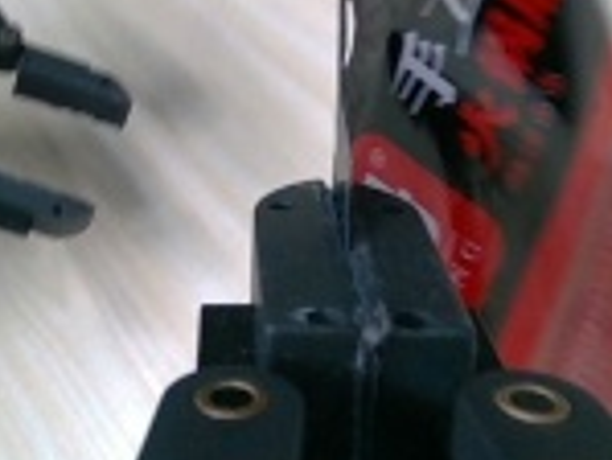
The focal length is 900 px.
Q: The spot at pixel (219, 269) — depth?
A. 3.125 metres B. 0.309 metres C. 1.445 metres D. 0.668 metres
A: B.
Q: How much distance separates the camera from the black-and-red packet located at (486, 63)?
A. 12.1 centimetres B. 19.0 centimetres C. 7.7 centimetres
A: A.
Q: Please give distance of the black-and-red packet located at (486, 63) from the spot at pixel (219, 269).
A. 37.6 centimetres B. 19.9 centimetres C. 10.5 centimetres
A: B.
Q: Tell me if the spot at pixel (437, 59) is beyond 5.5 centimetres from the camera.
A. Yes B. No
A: A.
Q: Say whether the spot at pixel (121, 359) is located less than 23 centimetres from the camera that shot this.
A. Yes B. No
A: B.
